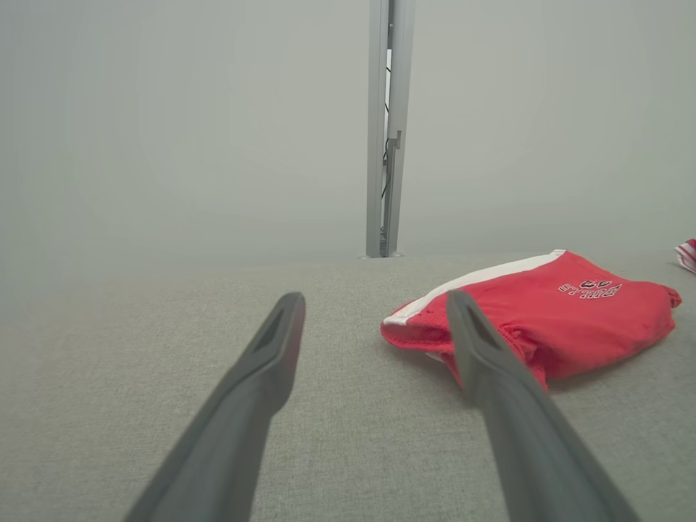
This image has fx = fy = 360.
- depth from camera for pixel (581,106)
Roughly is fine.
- 67 centimeters
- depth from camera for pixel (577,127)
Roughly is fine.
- 69 centimeters
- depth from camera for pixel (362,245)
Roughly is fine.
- 77 centimeters
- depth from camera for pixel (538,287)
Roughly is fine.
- 36 centimeters
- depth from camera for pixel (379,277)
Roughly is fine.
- 43 centimeters
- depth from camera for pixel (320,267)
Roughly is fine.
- 46 centimeters
